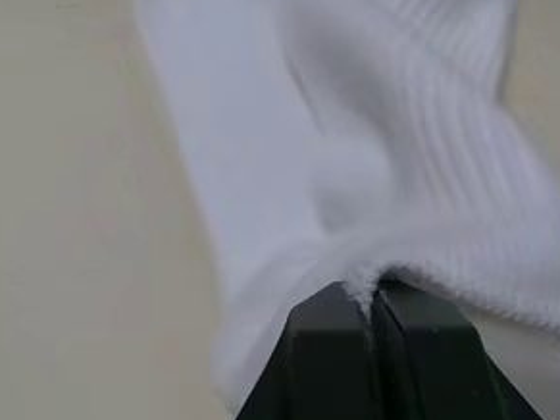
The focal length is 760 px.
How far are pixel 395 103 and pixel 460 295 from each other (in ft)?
0.223

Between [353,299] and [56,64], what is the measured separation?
15.9cm

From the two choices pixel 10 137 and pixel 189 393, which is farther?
pixel 10 137

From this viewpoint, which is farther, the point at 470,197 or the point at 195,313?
the point at 195,313

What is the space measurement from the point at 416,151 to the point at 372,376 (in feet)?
0.320

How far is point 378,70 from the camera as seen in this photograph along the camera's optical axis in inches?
7.26

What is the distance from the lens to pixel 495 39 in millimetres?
217

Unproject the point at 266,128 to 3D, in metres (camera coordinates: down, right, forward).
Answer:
(-0.021, -0.003, 0.196)

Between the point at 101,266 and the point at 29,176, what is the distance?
3.6 cm

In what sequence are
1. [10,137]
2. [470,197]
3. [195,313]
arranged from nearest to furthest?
[470,197]
[195,313]
[10,137]

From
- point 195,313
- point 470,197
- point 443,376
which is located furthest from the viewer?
point 195,313

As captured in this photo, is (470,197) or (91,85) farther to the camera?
(91,85)

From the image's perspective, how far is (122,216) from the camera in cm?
19.0

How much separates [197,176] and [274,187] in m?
0.021

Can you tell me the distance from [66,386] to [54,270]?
1.19 inches

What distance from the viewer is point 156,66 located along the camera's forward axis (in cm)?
21.5

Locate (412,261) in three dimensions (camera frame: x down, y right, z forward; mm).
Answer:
(8, 21, 118)

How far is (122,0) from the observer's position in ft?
0.779

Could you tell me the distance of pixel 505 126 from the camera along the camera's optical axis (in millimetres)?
161

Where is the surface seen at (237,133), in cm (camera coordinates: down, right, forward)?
(-1.9, -1.1, 19.6)

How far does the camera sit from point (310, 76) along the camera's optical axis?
20.2 centimetres

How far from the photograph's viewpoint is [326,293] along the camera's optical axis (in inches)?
3.59

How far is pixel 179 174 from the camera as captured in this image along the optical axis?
0.645 feet
